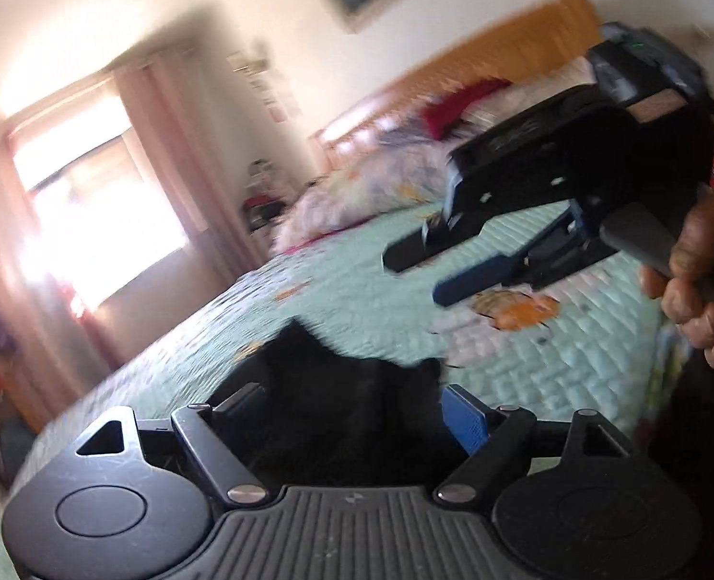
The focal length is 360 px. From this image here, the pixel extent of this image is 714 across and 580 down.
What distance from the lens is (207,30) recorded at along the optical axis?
2.233 metres

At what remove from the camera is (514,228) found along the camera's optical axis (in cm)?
57.0

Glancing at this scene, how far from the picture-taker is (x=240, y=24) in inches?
79.71

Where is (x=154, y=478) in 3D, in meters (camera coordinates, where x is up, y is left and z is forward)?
(-0.038, 0.041, 0.057)

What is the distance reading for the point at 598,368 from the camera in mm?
229

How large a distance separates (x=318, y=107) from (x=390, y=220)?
4.388 feet

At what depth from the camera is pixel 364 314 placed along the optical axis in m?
0.566

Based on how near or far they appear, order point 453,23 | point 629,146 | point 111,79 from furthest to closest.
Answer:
point 111,79 → point 453,23 → point 629,146

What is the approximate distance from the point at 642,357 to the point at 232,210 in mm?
2676

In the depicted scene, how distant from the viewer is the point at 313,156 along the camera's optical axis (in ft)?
7.529

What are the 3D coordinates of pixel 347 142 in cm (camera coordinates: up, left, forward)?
(86.4, 5.5, 198.3)

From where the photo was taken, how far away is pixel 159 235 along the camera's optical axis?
236.9cm

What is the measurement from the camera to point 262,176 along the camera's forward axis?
2656 millimetres

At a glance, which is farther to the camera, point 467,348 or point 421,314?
point 421,314

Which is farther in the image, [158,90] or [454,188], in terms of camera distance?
[158,90]

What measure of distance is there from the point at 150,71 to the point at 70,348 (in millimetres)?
2232

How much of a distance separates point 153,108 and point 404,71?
79.18 inches
